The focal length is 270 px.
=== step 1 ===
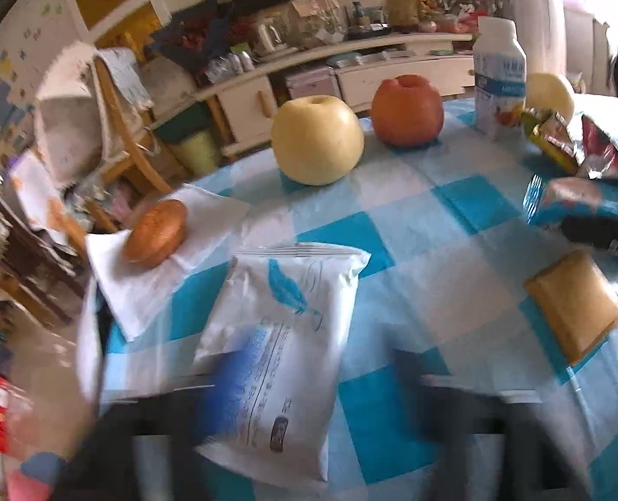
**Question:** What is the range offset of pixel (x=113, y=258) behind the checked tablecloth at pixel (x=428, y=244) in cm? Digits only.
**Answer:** 7.6

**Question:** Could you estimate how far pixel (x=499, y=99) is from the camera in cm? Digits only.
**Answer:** 18.1

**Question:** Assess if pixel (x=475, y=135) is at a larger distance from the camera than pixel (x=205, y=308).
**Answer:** yep

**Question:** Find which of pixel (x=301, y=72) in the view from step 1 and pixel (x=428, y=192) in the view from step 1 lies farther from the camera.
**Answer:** pixel (x=301, y=72) in the view from step 1

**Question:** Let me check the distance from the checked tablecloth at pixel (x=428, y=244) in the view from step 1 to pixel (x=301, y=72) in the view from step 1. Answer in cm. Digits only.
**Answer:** 118.8

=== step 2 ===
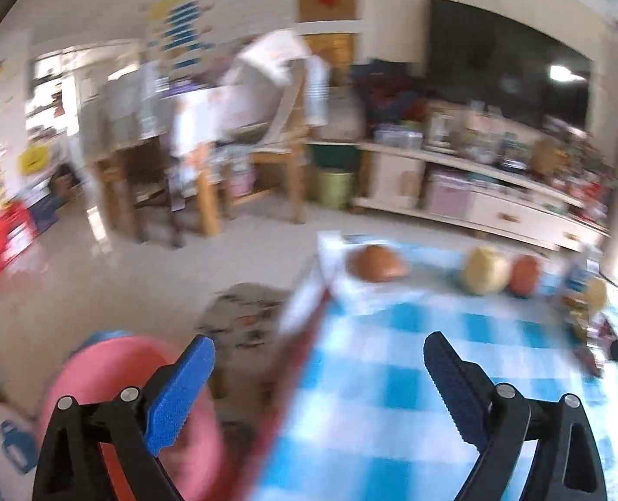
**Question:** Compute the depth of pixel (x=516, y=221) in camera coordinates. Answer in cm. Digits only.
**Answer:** 119.7

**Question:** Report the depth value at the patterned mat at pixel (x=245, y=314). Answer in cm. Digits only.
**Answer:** 59.7

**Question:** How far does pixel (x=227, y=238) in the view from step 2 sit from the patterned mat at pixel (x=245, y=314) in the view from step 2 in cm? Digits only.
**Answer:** 86.5

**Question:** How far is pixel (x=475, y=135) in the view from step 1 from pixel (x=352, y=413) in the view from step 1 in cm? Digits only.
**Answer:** 28.2

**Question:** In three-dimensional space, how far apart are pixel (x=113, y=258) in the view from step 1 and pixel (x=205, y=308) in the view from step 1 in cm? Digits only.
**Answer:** 15.5

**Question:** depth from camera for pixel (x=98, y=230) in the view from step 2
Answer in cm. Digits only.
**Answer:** 154.9

